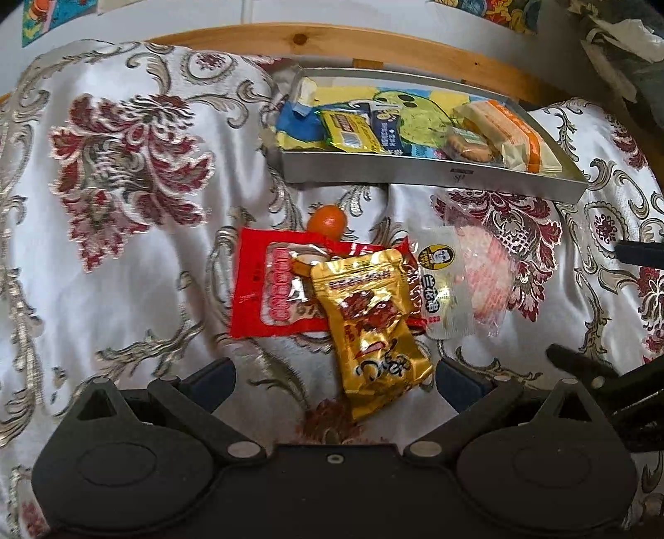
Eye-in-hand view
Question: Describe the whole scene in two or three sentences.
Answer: Several snack packets and a small round orange fruit or ball lie on a shiny pale fabric with dark red floral and scroll patterns. Behind them, a shallow grey tray holds more packaged snacks near a curved wooden rail. Black gripper parts reach in from the bottom and right edges.

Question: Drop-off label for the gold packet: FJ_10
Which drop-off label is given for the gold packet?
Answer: The drop-off label for the gold packet is FJ_10.

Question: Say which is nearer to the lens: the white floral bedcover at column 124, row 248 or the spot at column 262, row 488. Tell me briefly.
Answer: The spot at column 262, row 488, I think.

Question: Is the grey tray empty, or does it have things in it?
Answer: The tray has several packaged items in it.

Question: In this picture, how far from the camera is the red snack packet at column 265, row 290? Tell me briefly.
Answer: It's roughly 21.0 cm from the lens.

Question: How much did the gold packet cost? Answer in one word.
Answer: Unknown

